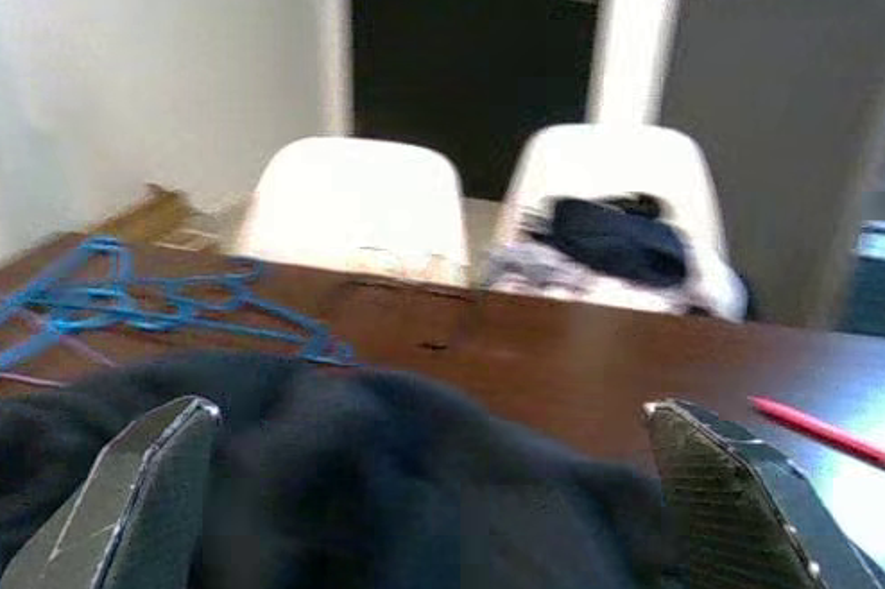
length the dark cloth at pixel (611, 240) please about 183 mm
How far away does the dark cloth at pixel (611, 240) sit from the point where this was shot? about 954 mm
